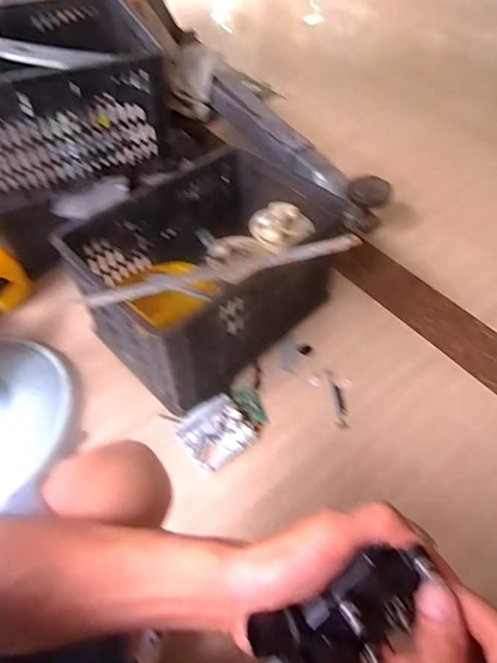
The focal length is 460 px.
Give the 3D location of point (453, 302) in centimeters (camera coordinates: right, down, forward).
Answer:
(51.4, -7.4, 112.1)

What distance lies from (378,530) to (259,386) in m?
0.687

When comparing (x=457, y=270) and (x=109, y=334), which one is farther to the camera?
(x=457, y=270)

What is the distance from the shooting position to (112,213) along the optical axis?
906 mm

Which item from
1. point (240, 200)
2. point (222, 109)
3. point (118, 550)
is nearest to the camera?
point (118, 550)

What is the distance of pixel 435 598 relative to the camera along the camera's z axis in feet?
0.843

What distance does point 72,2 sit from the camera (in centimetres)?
101.7

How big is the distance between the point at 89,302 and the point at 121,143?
1.572 feet

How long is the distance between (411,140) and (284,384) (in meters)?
1.146

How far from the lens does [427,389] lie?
947 mm

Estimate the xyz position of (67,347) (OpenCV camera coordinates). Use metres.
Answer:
(-0.414, 0.033, 1.065)

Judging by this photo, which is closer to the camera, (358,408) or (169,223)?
(358,408)

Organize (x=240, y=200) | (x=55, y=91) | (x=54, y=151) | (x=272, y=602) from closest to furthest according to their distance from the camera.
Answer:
(x=272, y=602), (x=55, y=91), (x=54, y=151), (x=240, y=200)

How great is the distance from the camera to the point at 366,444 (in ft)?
2.868

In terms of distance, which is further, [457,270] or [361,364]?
[457,270]

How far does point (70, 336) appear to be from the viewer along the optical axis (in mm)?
1067

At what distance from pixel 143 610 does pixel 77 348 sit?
83.9 centimetres

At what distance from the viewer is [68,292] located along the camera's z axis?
1.107 metres

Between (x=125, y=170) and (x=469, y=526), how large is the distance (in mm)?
1025

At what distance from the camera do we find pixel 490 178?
141.4 centimetres

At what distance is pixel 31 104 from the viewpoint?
2.803ft

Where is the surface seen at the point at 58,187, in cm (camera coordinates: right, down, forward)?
(-42.6, -32.6, 101.9)

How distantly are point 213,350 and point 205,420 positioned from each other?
0.546 ft
